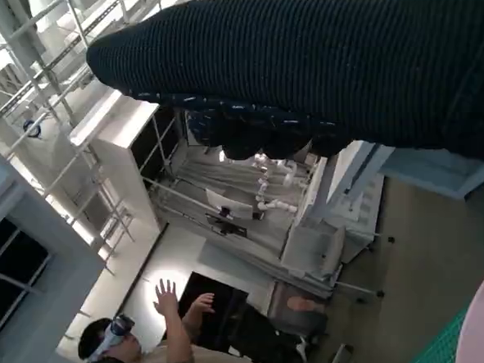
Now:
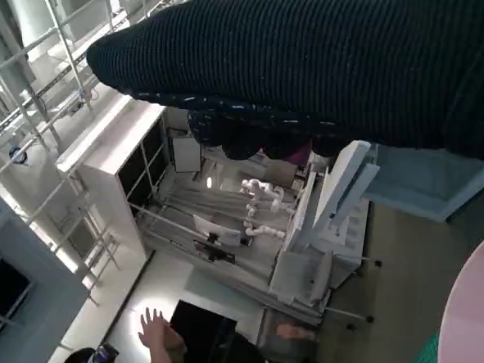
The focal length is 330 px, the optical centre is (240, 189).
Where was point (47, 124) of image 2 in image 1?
[59, 97]
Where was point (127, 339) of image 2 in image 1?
[143, 307]
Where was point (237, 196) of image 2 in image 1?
[249, 170]
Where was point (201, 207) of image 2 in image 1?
[213, 181]
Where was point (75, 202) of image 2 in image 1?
[89, 176]
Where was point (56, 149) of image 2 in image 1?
[68, 123]
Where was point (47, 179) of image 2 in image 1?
[61, 153]
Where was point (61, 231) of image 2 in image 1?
[76, 204]
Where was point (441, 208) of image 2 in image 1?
[460, 184]
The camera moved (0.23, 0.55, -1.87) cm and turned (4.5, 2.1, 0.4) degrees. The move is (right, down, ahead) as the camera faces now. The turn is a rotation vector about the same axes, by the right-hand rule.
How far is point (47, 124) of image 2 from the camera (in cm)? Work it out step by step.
In image 1: (59, 97)
Lens distortion: small
Without the rotation = (59, 97) rotated by (-4.5, -2.1, -0.4) degrees = (46, 124)
Shift in x = 46 - 47 = -1 px, too small to triangulate
Estimated depth ≈ 260.4 cm
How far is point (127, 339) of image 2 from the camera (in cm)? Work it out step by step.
In image 1: (143, 307)
Lens distortion: small
Without the rotation = (143, 307) rotated by (-4.5, -2.1, -0.4) degrees = (127, 340)
Shift in y = 340 - 339 = 1 px, too small to triangulate
Estimated depth ≈ 398.4 cm
